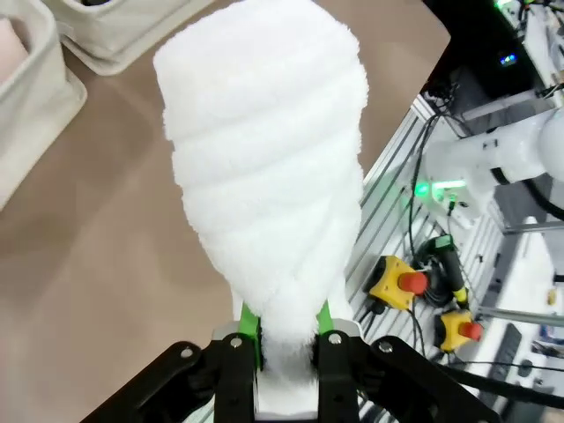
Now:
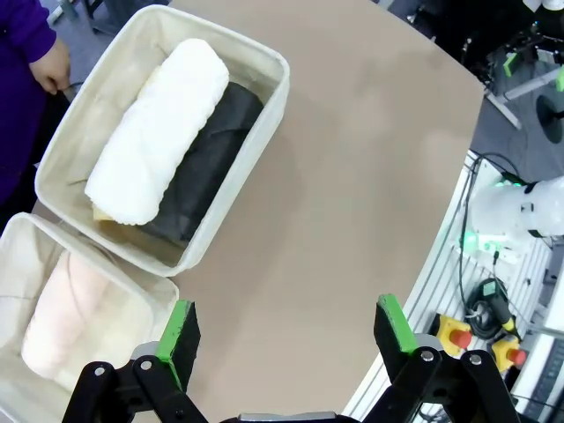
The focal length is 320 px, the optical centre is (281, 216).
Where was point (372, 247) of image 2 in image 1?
hidden
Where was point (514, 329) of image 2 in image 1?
[466, 302]
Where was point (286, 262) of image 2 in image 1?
hidden
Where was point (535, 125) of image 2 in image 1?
hidden
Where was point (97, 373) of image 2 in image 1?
on the gripper
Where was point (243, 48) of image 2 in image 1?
out of view
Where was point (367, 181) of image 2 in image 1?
hidden
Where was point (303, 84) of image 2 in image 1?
out of view
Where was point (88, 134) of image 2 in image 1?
out of view
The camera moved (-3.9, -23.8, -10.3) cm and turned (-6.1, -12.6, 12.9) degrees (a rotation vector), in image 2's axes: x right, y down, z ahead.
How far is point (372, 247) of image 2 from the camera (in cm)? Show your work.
In image 1: hidden, so can't triangulate
Depth by eye ≈ 45.0 cm
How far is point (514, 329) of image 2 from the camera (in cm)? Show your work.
In image 1: (466, 302)
Lens distortion: too large to triangulate
Depth by eye ≈ 57.0 cm
